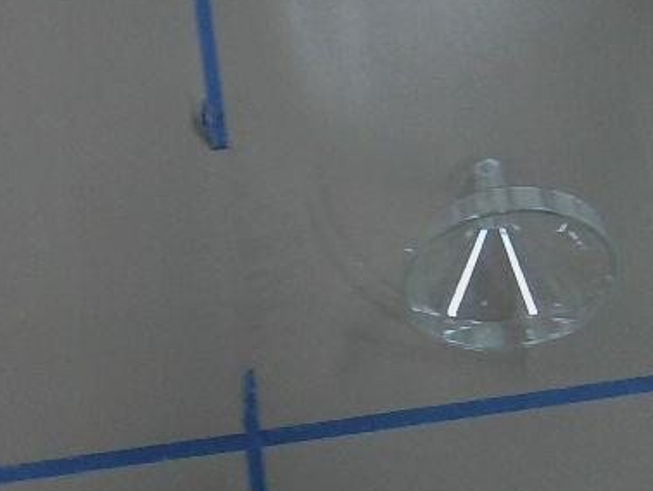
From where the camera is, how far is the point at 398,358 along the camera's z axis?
18.77 inches

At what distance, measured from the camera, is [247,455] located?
1.465ft

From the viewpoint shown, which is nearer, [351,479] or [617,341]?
[351,479]

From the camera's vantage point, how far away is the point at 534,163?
52.3 centimetres

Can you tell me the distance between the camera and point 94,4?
1.618 feet

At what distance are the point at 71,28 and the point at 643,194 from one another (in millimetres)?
371

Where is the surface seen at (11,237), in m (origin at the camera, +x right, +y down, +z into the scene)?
(-0.181, -0.005, 0.450)

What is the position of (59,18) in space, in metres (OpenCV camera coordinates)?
(-0.162, -0.138, 0.487)

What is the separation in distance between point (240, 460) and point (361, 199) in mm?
172

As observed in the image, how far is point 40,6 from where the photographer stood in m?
0.486

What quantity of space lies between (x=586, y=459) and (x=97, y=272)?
12.11 inches

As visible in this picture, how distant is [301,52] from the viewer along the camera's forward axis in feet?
1.678

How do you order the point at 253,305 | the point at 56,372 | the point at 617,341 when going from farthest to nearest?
the point at 617,341
the point at 253,305
the point at 56,372

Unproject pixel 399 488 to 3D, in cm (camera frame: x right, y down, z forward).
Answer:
(4.2, 13.9, 45.8)

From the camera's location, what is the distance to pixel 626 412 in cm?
49.6

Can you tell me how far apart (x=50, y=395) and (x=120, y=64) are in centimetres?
20.2

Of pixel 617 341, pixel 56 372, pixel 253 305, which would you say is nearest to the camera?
pixel 56 372

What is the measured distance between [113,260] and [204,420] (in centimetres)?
10.7

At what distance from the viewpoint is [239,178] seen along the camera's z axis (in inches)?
19.07

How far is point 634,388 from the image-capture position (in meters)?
0.500

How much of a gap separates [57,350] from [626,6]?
1.404 feet

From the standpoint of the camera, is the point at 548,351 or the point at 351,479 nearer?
the point at 351,479
